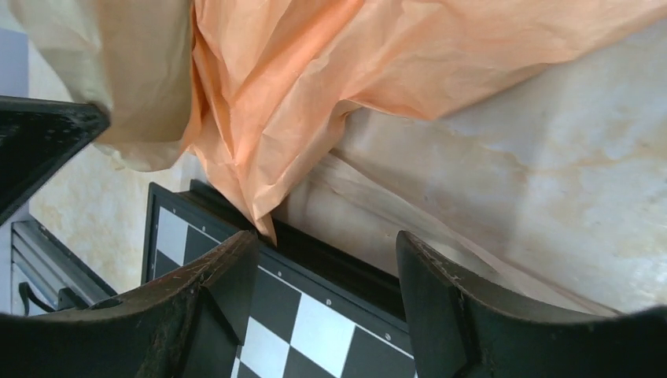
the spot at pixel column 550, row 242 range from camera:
16 centimeters
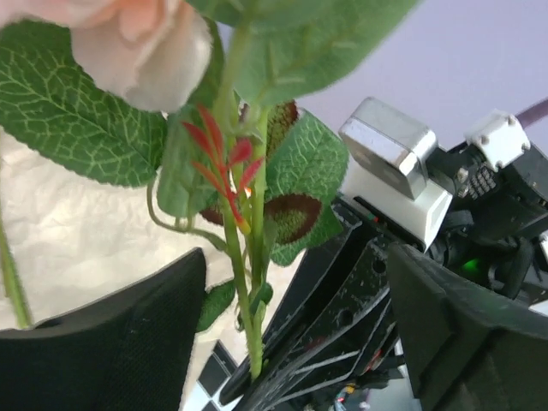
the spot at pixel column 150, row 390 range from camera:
9 centimeters
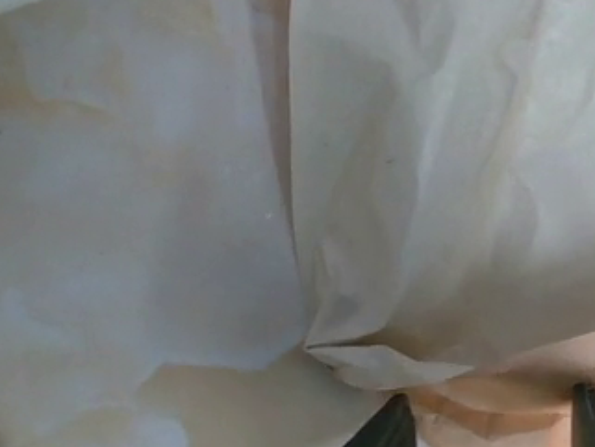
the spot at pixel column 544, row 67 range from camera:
15 centimeters
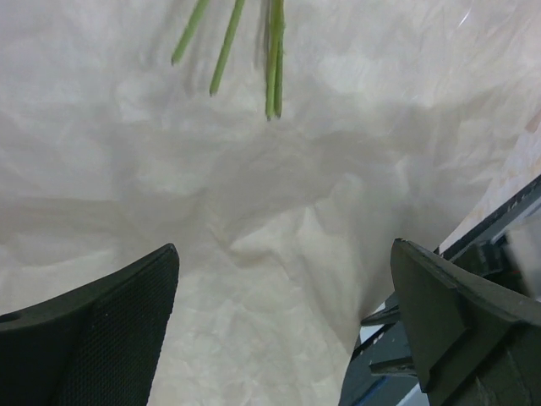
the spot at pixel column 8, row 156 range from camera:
20 centimeters
